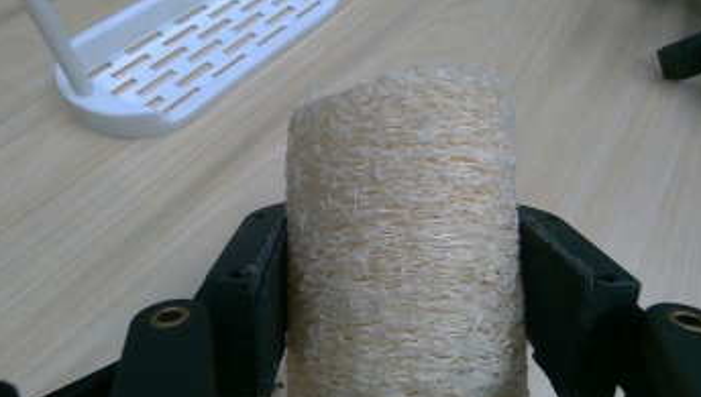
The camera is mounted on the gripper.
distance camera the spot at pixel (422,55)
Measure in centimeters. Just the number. 24.9
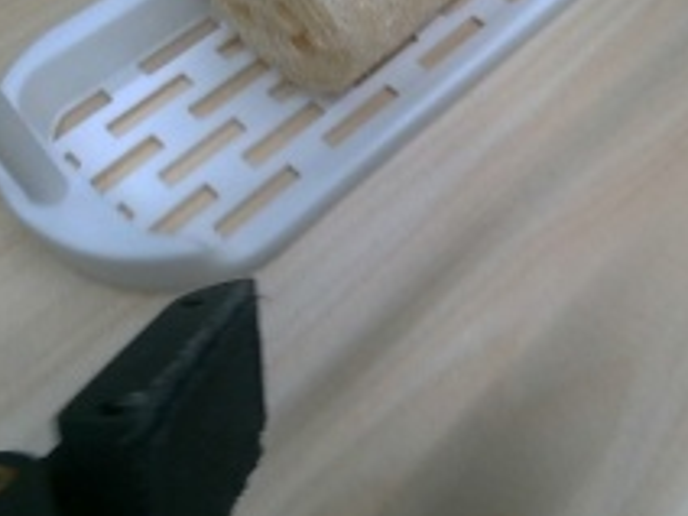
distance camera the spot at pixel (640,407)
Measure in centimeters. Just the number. 13.5
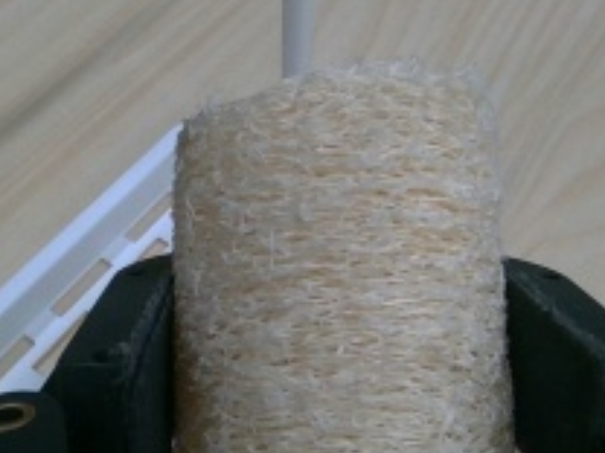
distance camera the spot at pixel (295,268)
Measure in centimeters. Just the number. 6.6
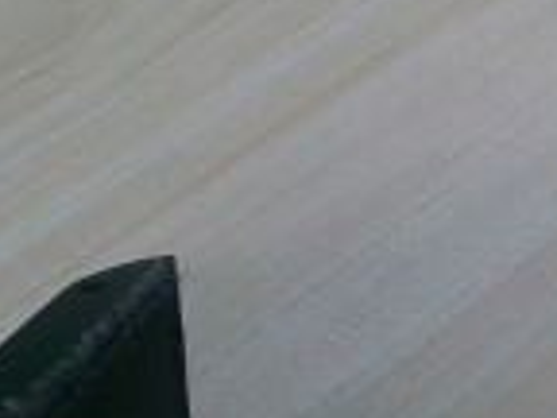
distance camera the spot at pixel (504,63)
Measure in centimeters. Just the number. 15.1
